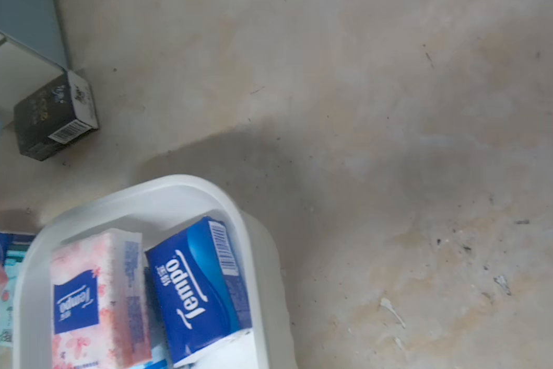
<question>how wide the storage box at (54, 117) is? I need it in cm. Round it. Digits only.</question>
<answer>5</answer>
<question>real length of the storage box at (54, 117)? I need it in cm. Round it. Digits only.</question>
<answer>7</answer>
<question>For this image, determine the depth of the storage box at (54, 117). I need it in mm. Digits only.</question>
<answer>288</answer>
